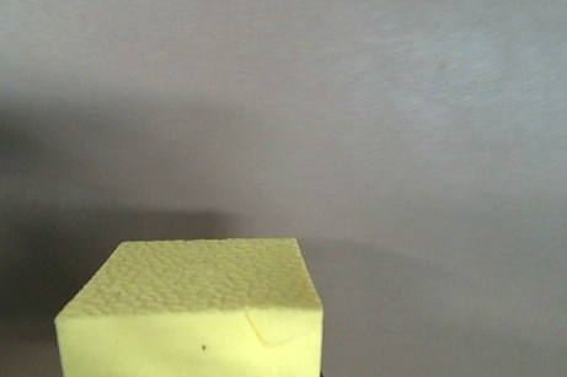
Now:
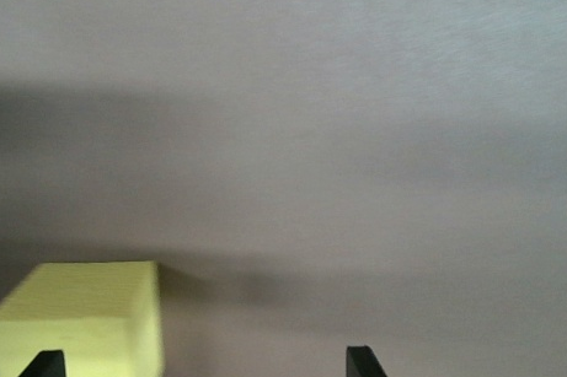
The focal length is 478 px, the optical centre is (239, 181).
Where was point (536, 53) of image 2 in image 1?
[453, 82]
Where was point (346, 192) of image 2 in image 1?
[223, 209]
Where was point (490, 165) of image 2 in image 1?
[390, 202]
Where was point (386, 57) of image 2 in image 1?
[283, 62]
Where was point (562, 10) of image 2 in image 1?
[486, 38]
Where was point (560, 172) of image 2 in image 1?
[470, 223]
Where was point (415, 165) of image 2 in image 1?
[304, 190]
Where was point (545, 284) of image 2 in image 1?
[443, 350]
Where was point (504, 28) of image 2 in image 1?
[419, 49]
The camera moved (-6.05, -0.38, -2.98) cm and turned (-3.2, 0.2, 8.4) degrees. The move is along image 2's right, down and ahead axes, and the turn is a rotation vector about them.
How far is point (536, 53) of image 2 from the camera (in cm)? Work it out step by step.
Same point in image 1: (453, 82)
Lens distortion: small
Without the rotation = (453, 82) rotated by (3.2, -0.2, -8.4) degrees = (435, 23)
Shift in x = 435 - 536 = -101 px
Pixels from centre = 435 - 239 = 196 px
Depth = (focal length · move right - pixels from centre · move ahead) / shift = (478 · (-6.05) - 196 · (-2.98)) / (-101) = (-2891.9 - (-584.08)) / (-101) = -2307.82 / (-101) = 22.8 cm
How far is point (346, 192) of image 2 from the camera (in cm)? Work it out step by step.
Same point in image 1: (223, 209)
Lens distortion: small
Without the rotation = (223, 209) rotated by (3.2, -0.2, -8.4) degrees = (224, 185)
Shift in x = 224 - 346 = -122 px
Pixels from centre = 224 - 239 = -15 px
Depth = (focal length · move right - pixels from centre · move ahead) / shift = (478 · (-6.05) - (-15) · (-2.98)) / (-122) = (-2891.9 - 44.7) / (-122) = -2936.6 / (-122) = 24.1 cm
